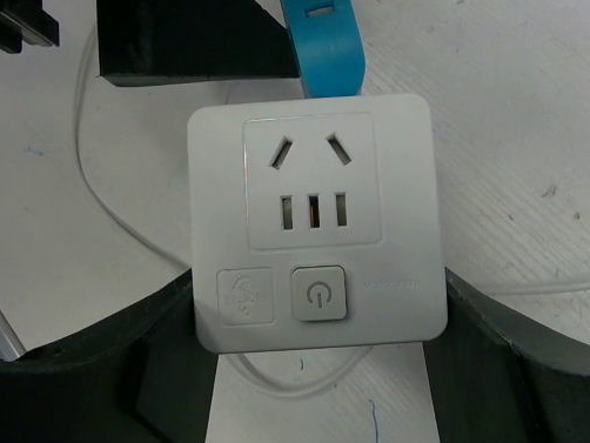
### Tell me how wide the white charger seen at <319, 247> is.
Something like 5.7 cm.

### How far back from the lens is the white charger seen at <319, 247>?
Its depth is about 10.6 cm.

